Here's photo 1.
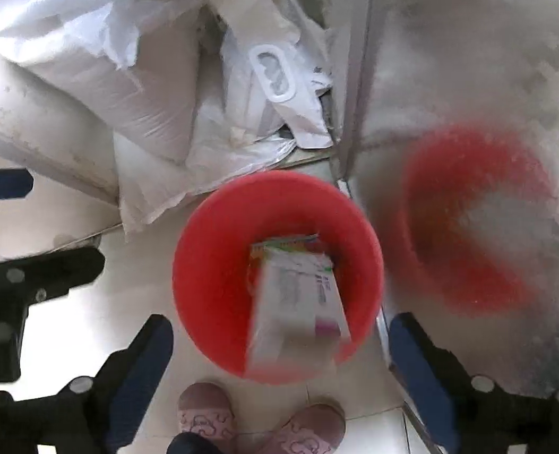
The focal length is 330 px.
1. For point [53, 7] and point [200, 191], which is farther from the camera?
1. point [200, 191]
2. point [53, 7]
1
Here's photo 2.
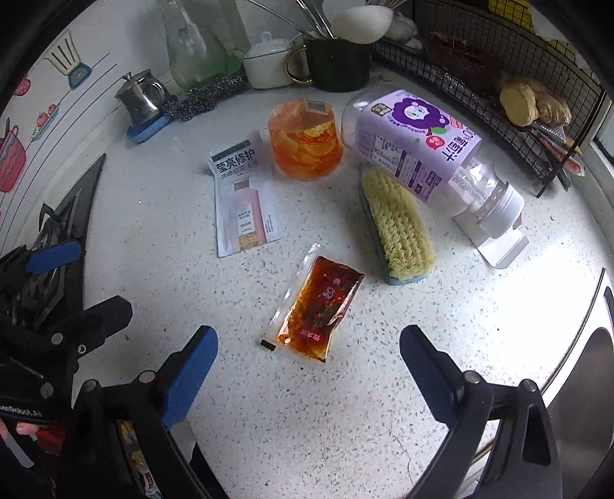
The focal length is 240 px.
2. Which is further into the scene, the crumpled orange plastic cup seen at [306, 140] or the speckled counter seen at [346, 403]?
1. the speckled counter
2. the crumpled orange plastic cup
2
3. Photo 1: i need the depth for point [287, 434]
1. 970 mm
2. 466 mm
2
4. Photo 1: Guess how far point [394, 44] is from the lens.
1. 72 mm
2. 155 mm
2
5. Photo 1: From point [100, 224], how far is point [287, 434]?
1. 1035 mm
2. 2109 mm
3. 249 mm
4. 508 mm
4
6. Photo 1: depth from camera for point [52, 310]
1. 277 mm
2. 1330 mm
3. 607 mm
3
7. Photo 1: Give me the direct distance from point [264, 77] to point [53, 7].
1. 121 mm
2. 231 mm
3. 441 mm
2
